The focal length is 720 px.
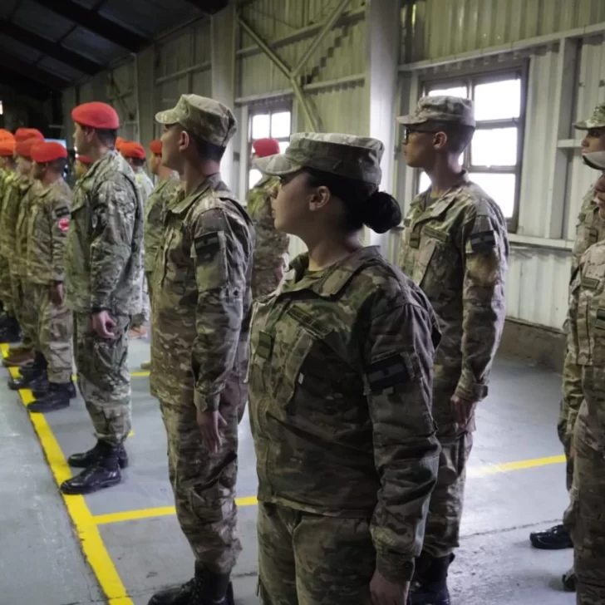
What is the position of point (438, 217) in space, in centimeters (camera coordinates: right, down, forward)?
(52, -32, 274)

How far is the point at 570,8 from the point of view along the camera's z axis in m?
5.96

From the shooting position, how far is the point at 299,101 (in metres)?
9.88

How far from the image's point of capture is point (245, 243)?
254 cm

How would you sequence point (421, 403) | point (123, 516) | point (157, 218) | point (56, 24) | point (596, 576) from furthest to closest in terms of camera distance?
point (56, 24)
point (157, 218)
point (123, 516)
point (596, 576)
point (421, 403)

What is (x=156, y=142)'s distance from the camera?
6.95m

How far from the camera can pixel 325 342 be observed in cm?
157

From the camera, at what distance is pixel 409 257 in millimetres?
2877

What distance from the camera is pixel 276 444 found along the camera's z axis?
169cm

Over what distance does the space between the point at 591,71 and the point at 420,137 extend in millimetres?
3781

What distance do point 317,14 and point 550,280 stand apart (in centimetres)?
511

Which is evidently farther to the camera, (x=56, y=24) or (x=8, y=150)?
(x=56, y=24)

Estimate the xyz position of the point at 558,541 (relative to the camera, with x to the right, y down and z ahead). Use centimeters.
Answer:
(120, 111, 336)

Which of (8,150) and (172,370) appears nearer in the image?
(172,370)

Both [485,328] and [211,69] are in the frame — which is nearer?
[485,328]

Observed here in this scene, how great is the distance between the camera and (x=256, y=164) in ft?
15.2

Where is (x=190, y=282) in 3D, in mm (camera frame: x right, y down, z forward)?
(-403, -70, 2600)

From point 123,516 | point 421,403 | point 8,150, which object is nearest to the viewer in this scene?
point 421,403

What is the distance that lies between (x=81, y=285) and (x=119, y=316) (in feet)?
0.88

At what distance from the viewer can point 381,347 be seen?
59.7 inches

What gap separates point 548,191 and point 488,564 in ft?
13.1

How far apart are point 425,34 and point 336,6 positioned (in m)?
1.59

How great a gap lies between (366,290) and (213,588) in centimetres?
162
